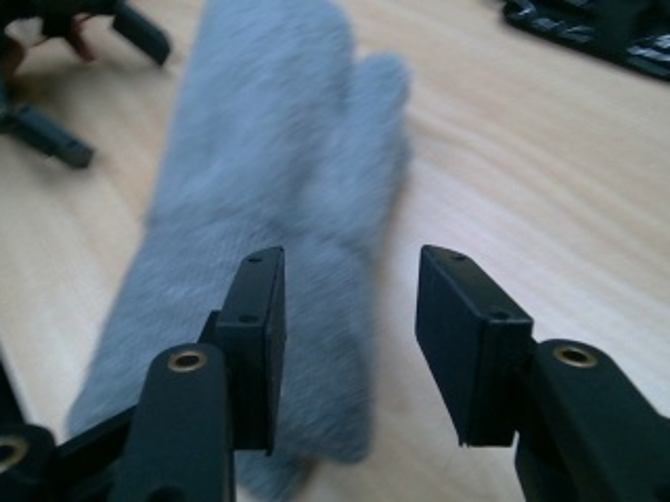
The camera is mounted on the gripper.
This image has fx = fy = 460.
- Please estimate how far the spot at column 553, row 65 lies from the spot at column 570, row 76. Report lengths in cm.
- 1.2 cm.
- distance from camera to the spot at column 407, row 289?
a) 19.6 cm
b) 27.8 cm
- a)
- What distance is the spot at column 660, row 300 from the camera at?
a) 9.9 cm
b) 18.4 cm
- b)
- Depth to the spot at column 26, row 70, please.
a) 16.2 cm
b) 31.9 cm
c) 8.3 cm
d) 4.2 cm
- b)
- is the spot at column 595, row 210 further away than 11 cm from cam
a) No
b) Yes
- b)
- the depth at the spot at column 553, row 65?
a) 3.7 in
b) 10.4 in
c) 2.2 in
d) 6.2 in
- b)
